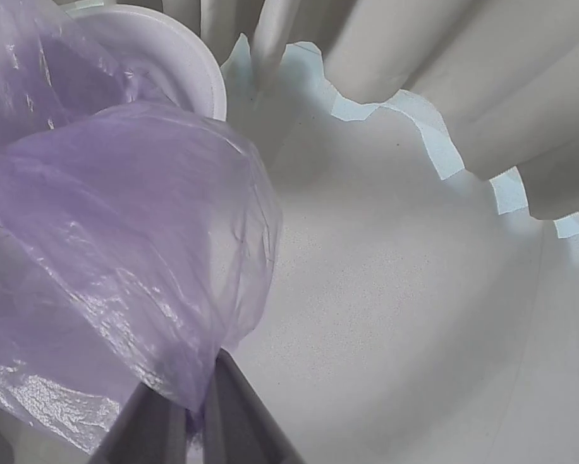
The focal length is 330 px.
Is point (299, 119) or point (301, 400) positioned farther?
point (299, 119)

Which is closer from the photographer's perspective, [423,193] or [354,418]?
[354,418]

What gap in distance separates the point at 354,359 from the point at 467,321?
0.725 feet

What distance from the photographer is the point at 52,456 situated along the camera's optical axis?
343mm

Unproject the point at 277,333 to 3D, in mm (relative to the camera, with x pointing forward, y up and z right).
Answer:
(474, -146, -13)

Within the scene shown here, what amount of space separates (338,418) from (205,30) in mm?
593

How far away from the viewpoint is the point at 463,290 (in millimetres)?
568

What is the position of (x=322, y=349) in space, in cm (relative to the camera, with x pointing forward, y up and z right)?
(48.7, -17.1, 5.2)

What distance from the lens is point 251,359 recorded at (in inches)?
17.99

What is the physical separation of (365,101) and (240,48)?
9.54 inches

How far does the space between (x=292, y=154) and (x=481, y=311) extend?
0.43m

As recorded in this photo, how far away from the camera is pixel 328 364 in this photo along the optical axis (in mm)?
485

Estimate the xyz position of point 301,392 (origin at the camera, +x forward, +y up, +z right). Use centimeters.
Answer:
(46.6, -23.1, 2.5)

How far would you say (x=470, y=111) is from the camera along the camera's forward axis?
51.9cm

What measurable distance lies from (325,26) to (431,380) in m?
0.59

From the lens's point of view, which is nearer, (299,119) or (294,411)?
(294,411)

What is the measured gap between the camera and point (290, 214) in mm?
515

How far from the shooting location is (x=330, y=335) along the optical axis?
0.49 meters

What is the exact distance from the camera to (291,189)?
0.52 m

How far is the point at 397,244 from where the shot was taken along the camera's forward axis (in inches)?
21.77

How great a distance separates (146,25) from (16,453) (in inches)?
23.20
